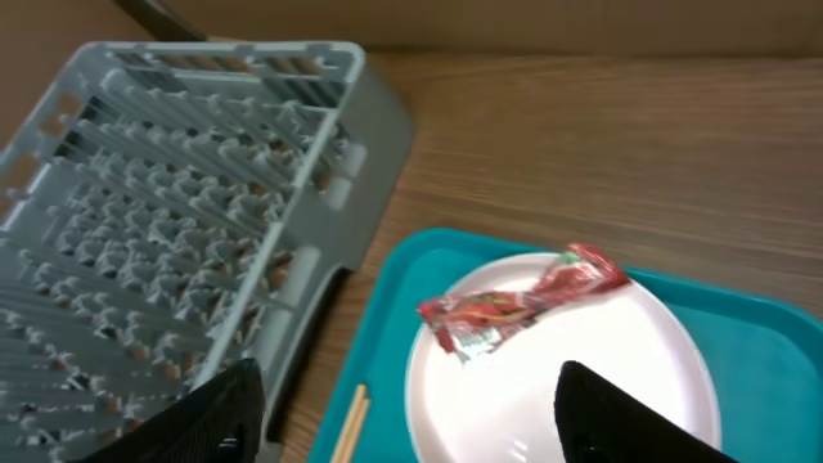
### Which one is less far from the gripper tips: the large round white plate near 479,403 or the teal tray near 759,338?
the large round white plate

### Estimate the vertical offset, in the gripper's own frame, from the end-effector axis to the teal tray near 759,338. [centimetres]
The gripper's vertical error to the teal tray near 759,338, expressed in its own frame, is 9.2 cm down.

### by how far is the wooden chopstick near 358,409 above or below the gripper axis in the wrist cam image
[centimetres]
Nudge it 18.9 cm down.

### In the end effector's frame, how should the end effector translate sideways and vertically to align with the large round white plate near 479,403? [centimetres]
It's 4.9 cm to the right and 16.0 cm down.

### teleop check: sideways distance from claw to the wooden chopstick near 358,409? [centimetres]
Estimate: 4.0 cm to the left.

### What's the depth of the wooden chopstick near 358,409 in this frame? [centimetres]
I'd say 32.1 cm.

